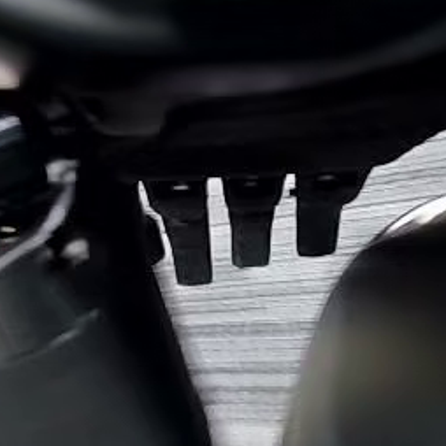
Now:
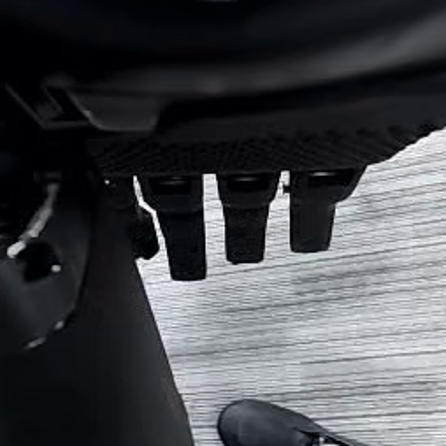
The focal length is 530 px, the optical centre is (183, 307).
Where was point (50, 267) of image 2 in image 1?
on the gripper
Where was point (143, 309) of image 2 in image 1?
on the gripper
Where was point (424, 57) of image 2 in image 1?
on the gripper
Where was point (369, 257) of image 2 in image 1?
hidden
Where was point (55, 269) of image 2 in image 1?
on the gripper
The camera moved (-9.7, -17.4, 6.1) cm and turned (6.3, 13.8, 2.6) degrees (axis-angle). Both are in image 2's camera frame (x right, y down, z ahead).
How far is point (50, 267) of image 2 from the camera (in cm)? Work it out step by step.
Same point in image 1: it moves with the camera, so can't triangulate
Depth ≈ 6.4 cm
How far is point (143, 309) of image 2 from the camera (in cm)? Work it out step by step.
Same point in image 1: it moves with the camera, so can't triangulate
Depth ≈ 8.3 cm
